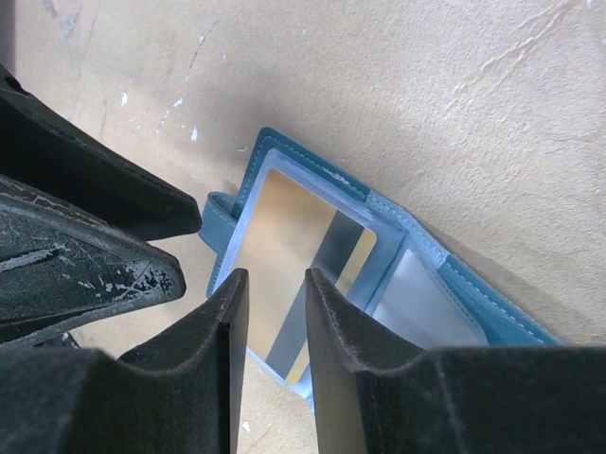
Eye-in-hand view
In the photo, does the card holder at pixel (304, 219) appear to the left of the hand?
nope
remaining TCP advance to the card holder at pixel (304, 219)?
0.026 m
